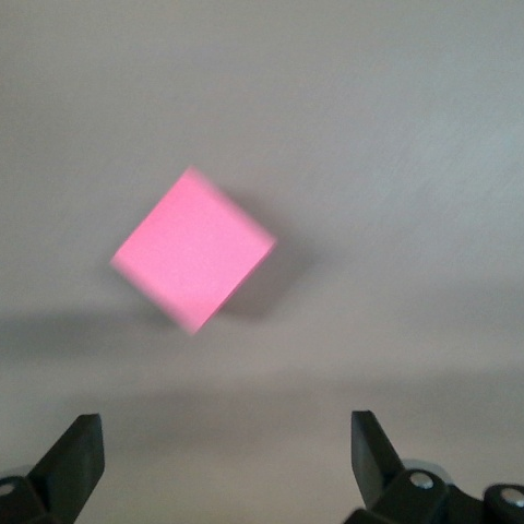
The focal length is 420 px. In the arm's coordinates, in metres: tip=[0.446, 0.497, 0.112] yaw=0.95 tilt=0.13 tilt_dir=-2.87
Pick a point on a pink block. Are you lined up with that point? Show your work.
Pink block: pixel (197, 246)
Where the gripper would land: (256, 347)
Offset right in the picture ≈ -0.024 m
Offset up in the picture ≈ 0.066 m
Picture right, in the arm's axes = (cos(yaw), sin(yaw)) = (cos(0.95), sin(0.95)) = (0.582, 0.813)
Picture up, in the arm's axes = (-sin(yaw), cos(yaw)) = (-0.813, 0.582)
Move = offset right × picture right + offset up × picture up = -0.024 × (0.582, 0.813) + 0.066 × (-0.813, 0.582) = (-0.068, 0.019) m
Goal = tip + move = (0.446, 0.497) + (-0.068, 0.019) = (0.378, 0.516) m
Distance to move = √((-0.068)² + 0.019²) = 0.071 m
Lined up (within 0.02 m)? 0.071 ≥ 0.02, so no
